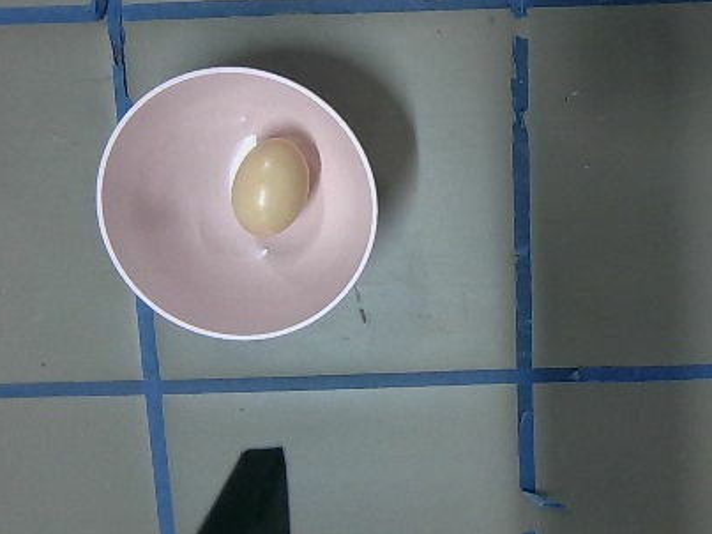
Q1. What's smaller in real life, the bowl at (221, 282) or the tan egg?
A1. The tan egg

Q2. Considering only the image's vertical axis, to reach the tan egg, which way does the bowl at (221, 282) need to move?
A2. Up

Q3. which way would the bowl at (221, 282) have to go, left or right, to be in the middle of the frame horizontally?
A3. Right

